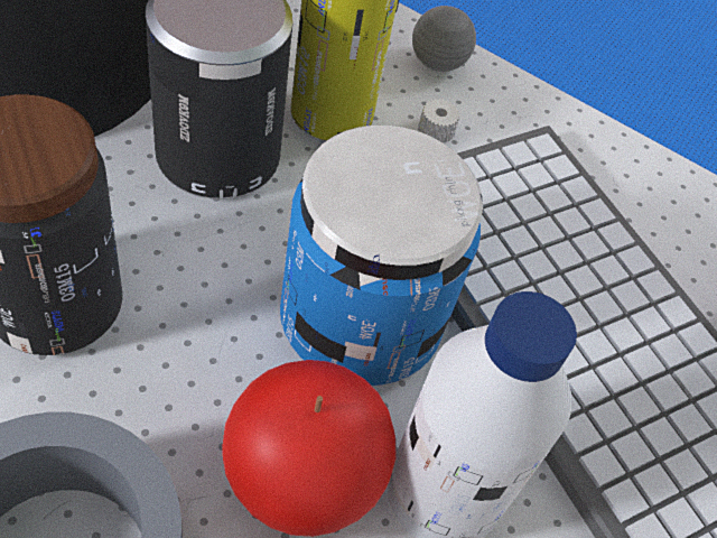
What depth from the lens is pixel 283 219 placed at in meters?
0.521

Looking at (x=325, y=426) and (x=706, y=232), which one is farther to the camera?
(x=706, y=232)

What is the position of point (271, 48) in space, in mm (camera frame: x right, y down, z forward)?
(-43, -109, 446)

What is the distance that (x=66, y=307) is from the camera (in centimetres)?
41.6

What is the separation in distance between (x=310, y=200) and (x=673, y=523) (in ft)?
0.751

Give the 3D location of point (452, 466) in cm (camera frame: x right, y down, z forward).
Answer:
(3.7, 7.8, 35.6)

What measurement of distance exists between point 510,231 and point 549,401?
0.655 ft

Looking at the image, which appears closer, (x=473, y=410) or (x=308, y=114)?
(x=473, y=410)

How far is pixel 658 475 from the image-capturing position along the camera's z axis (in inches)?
17.25

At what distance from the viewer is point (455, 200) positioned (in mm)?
403

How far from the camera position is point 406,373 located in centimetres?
46.0

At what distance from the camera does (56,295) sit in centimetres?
40.6

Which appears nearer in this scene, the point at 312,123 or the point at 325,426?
the point at 325,426

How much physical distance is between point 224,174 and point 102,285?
107mm

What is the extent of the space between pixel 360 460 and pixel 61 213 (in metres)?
0.161

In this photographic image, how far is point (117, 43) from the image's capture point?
0.498 m

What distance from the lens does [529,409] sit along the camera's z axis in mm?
327
